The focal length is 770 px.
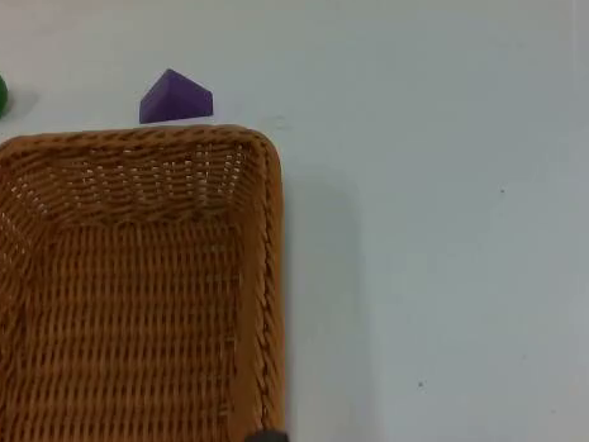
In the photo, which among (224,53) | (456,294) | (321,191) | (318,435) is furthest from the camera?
(224,53)

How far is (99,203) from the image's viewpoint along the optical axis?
53.8cm

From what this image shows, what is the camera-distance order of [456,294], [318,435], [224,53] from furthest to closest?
1. [224,53]
2. [456,294]
3. [318,435]

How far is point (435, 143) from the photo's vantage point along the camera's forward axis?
1.911 feet

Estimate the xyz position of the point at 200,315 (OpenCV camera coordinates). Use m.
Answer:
(-0.059, 0.060, 0.485)

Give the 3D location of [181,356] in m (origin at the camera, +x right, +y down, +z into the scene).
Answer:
(-0.068, 0.082, 0.465)

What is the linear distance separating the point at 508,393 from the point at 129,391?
0.716 ft

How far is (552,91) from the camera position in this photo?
0.613 m

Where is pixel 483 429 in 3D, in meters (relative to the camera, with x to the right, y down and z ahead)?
(0.104, 0.115, 0.415)

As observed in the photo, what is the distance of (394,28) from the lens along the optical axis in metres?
0.695

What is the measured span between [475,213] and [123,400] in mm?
262

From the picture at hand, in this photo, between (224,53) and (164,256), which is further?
(224,53)

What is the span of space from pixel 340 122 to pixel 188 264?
7.01 inches

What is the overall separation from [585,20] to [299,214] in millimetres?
326

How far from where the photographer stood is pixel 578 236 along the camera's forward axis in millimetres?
506

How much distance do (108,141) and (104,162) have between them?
1.6 centimetres

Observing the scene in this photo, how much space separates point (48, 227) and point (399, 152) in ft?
0.842

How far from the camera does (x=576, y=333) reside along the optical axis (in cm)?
45.3

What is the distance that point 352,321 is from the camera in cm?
47.4

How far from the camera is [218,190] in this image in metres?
0.529

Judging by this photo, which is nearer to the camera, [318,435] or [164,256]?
[318,435]

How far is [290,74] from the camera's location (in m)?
0.661
